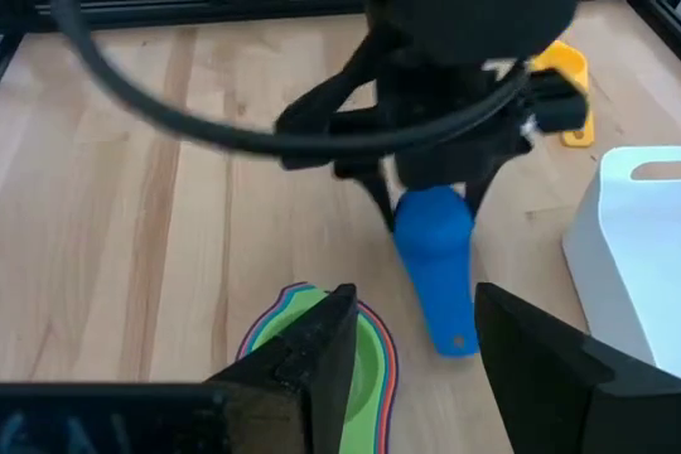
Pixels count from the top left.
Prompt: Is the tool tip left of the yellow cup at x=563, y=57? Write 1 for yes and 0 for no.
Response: 1

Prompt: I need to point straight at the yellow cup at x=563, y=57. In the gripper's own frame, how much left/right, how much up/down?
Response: 17.7 cm right, then 7.4 cm up

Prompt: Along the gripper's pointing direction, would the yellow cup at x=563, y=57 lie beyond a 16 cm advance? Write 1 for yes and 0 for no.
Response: 1

